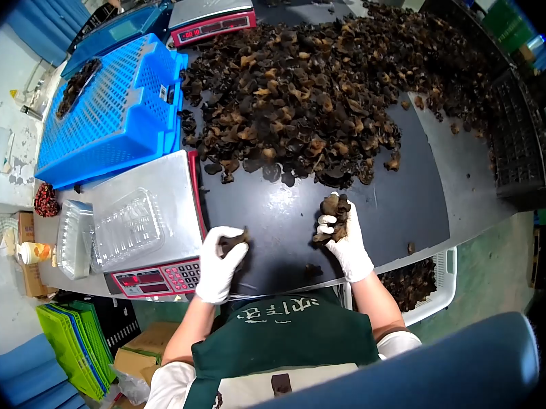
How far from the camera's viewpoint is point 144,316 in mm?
1190

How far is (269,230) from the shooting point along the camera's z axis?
1.558 ft

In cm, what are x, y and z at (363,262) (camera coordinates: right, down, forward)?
(17.2, 10.8, 35.9)

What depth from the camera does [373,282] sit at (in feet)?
1.124

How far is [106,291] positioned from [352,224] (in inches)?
27.02

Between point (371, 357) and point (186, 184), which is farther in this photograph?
point (186, 184)

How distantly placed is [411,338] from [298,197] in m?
0.384

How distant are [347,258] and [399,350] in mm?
200

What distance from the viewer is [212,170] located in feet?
1.628

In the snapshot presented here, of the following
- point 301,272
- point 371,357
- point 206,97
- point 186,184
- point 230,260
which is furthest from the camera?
point 206,97

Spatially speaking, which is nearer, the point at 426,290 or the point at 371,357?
the point at 371,357

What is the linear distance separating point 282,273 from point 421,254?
0.398 meters

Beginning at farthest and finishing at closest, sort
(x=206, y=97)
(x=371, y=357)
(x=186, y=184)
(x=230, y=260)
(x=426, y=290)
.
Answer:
(x=426, y=290)
(x=206, y=97)
(x=186, y=184)
(x=230, y=260)
(x=371, y=357)

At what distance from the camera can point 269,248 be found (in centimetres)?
46.9

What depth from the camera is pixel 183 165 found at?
1.266 ft

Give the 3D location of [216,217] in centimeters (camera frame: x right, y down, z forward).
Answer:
(-13.3, 3.0, 48.2)

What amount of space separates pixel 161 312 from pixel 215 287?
130.5 cm

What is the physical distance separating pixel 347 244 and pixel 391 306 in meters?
0.159

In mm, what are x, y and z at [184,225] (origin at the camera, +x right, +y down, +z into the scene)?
(-170, 41, 377)

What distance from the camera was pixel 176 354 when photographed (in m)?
0.272

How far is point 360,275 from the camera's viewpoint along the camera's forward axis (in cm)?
35.3

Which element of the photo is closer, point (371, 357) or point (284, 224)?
point (371, 357)

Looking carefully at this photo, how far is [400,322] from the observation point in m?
0.307
